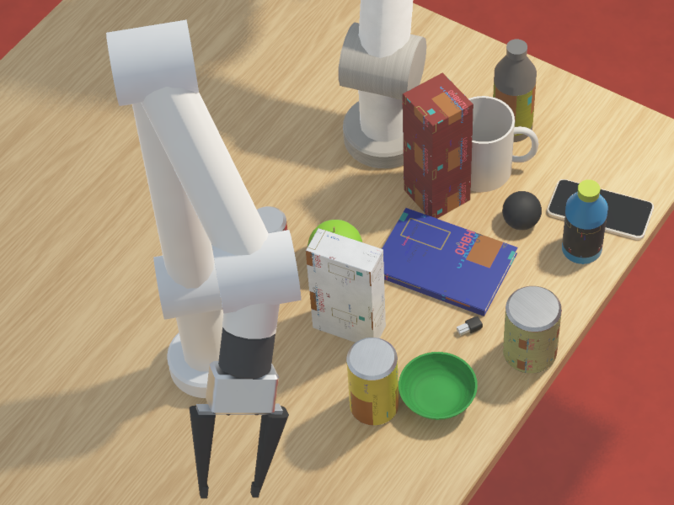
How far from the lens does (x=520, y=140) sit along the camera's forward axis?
259.5 cm

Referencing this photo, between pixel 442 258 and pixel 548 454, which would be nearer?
pixel 442 258

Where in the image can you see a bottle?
(585, 224)

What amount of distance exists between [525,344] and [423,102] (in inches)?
14.24

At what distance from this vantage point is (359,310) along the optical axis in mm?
2324

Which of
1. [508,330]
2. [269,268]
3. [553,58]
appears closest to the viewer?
[269,268]

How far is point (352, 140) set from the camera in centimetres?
256.6

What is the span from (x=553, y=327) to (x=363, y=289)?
0.834 feet

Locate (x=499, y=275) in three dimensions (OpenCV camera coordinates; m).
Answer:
(0.228, 0.033, 2.434)

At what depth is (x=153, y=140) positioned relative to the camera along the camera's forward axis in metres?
1.976

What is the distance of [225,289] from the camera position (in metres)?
1.932

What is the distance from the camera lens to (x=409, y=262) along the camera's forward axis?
96.64 inches

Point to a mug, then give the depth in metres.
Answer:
(499, 151), 2.477 metres

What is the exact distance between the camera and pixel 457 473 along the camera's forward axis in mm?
2265

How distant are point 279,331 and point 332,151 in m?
0.333

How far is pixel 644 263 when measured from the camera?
3562 mm

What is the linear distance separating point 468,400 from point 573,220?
296 millimetres

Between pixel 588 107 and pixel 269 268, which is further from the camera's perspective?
pixel 588 107

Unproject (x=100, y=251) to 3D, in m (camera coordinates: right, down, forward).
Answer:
(-0.343, -0.002, 2.508)
